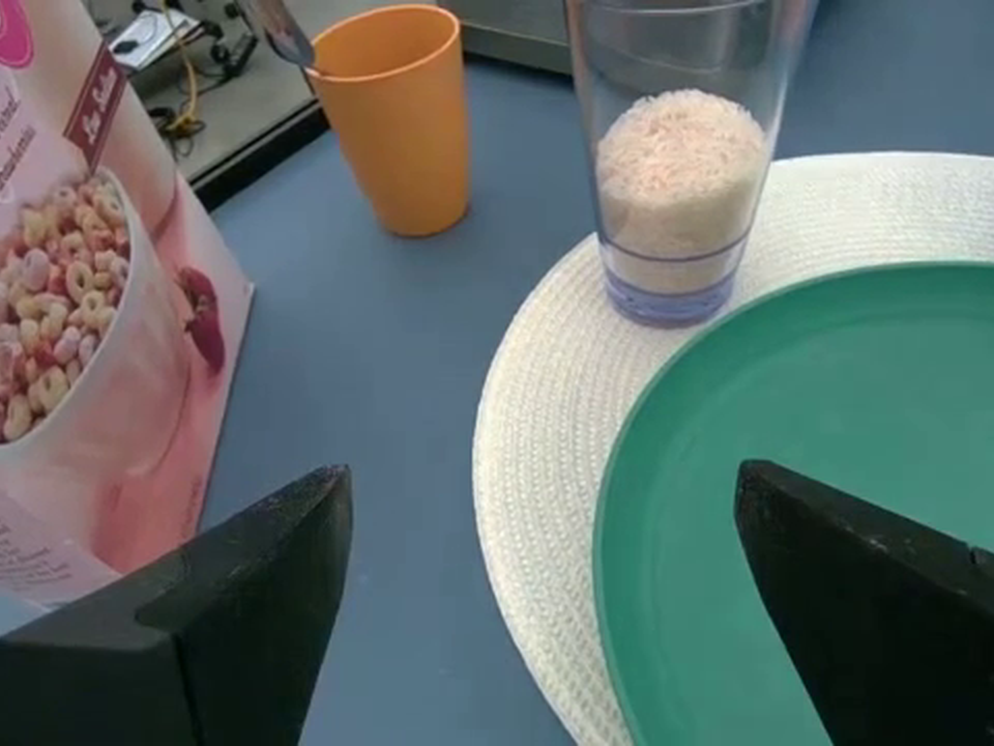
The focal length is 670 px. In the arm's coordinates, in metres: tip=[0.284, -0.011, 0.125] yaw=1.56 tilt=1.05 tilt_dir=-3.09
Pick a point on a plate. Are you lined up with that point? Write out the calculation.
Plate: at (924, 382)
Going straight down, the gripper lands at: (556, 714)
Gap right in the image ≈ 0.154 m
Gap up in the image ≈ 0.113 m
Image right, in the arm's axes = (cos(yaw), sin(yaw)) = (cos(1.56), sin(1.56)) = (0.011, 1.000)
Image up, in the arm's axes = (-sin(yaw), cos(yaw)) = (-1.000, 0.011)
Move = gap right * image right + gap up * image up = 0.154 * (0.011, 1.000) + 0.113 * (-1.000, 0.011) = (-0.111, 0.155) m
Target = tip + move = (0.284, -0.011) + (-0.111, 0.155) = (0.173, 0.144) m
Length of the move = sqrt((-0.111)^2 + 0.155^2) = 0.191 m
Lined up (within 0.02 m)? 0.191 >= 0.02, so no
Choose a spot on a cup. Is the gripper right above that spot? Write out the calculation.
Cup: at (404, 40)
Going straight down, the gripper lands at: (556, 714)
Gap right in the image ≈ -0.055 m
Gap up in the image ≈ 0.312 m
Image right, in the arm's axes = (cos(yaw), sin(yaw)) = (cos(1.56), sin(1.56)) = (0.011, 1.000)
Image up, in the arm's axes = (-sin(yaw), cos(yaw)) = (-1.000, 0.011)
Move = gap right * image right + gap up * image up = -0.055 * (0.011, 1.000) + 0.312 * (-1.000, 0.011) = (-0.313, -0.052) m
Target = tip + move = (0.284, -0.011) + (-0.313, -0.052) = (-0.029, -0.063) m
Length of the move = sqrt((-0.313)^2 + (-0.052)^2) = 0.317 m
Lined up (within 0.02 m)? 0.317 >= 0.02, so no
